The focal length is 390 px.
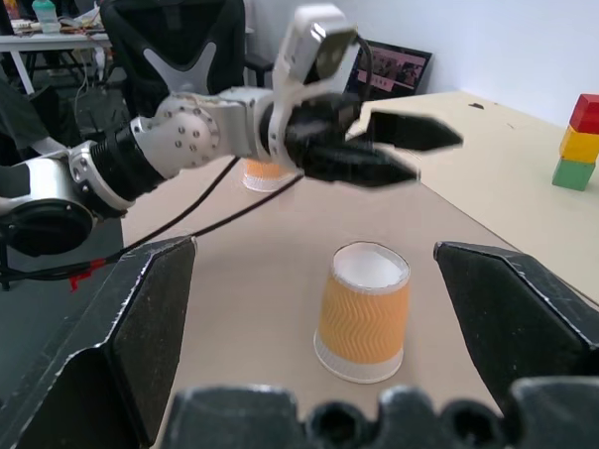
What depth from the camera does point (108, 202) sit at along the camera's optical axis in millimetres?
334

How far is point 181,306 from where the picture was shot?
8.9cm

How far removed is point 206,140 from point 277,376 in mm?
193

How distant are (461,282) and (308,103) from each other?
0.233m

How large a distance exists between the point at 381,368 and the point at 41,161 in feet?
1.052

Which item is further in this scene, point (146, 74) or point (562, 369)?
point (146, 74)

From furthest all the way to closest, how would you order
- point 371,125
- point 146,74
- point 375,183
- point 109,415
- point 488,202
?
point 146,74 → point 488,202 → point 371,125 → point 375,183 → point 109,415

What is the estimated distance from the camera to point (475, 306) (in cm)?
8.5

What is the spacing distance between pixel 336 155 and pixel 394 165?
41 millimetres

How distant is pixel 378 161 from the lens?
0.833ft

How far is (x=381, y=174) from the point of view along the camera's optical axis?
258 millimetres

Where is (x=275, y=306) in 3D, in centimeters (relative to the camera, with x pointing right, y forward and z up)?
(-2.1, 34.4, -7.2)

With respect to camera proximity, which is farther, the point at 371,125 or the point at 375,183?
the point at 371,125

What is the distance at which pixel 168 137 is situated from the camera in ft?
1.040

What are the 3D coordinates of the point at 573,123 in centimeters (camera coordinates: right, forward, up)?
(35.6, 51.1, 13.1)

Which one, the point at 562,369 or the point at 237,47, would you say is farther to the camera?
the point at 237,47

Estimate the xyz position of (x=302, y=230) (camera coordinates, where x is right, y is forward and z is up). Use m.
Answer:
(0.004, 0.441, -0.007)

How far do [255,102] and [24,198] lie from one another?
196mm

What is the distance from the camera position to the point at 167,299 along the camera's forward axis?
0.255 ft

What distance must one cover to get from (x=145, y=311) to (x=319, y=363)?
25.1 centimetres

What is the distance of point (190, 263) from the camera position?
0.098 metres

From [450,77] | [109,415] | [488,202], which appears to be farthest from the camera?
[450,77]

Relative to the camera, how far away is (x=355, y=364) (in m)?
0.280
